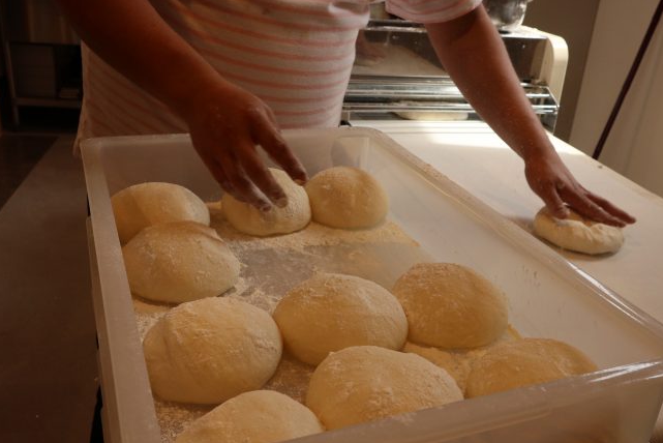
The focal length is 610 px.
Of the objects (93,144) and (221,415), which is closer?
(221,415)

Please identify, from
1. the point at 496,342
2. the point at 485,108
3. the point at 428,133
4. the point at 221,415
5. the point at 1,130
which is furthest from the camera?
the point at 1,130

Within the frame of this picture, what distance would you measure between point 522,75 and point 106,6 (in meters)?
1.61

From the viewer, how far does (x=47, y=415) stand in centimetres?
173

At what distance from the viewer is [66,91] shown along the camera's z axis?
12.2 ft

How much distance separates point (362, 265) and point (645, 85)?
2400 mm

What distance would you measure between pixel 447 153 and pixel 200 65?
3.57ft

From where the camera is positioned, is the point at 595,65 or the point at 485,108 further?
the point at 595,65

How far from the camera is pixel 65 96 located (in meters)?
3.69

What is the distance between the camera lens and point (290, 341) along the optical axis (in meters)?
0.76

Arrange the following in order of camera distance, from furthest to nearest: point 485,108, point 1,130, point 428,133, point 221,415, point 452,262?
point 1,130 > point 428,133 > point 485,108 > point 452,262 > point 221,415

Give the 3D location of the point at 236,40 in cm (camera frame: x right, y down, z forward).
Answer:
(-17, -32, 108)

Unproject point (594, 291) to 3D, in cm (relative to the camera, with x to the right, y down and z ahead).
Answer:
(31, 8, 73)

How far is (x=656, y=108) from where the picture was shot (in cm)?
276

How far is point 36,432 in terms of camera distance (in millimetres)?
1662

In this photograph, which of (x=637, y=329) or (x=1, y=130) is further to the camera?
(x=1, y=130)

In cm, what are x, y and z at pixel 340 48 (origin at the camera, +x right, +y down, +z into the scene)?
(2, -33, 118)

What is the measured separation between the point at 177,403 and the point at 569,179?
813 mm

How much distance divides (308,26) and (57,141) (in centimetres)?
300

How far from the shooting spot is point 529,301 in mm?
857

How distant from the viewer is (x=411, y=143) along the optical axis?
1790 millimetres

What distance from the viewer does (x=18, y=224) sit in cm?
274

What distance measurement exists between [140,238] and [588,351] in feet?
2.07
